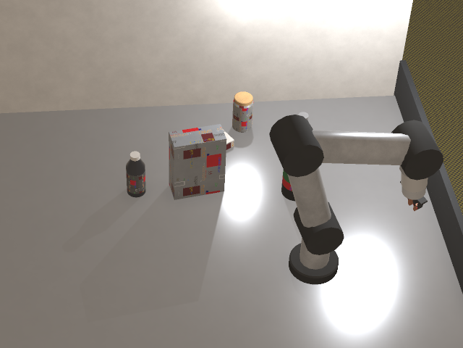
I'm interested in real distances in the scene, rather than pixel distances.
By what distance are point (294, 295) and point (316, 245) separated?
6.86 inches

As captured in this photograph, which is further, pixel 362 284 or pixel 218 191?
pixel 218 191

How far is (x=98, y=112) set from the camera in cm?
356.0

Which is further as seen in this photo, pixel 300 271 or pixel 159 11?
pixel 159 11

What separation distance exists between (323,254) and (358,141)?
38.6cm

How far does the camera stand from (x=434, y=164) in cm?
282.4

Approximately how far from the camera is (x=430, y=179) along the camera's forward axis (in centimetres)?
331.1

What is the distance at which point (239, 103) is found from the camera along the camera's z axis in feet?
11.242

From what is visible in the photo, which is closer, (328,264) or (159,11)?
(328,264)

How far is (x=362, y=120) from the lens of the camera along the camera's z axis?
11.736 feet

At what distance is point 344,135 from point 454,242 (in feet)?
1.890

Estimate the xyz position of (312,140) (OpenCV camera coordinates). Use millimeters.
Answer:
(203, -85, 2689)

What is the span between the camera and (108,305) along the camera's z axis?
297.4cm

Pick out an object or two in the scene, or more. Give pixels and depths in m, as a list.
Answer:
- bottle [135, 175]: 3.217 m

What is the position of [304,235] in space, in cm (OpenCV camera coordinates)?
(20.1, 17.1, 294.7)

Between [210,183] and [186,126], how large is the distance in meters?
0.326

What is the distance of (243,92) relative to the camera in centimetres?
346.0

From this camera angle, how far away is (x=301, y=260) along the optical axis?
120.58 inches
